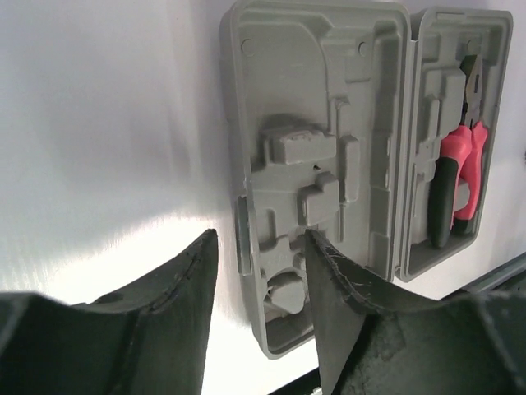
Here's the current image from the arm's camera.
Relative to the grey case at pixel (343, 90), is the camera's pointing error a leftward one?
yes
Would someone who claims the grey case at pixel (343, 90) lies right of the image centre be mistaken?
no
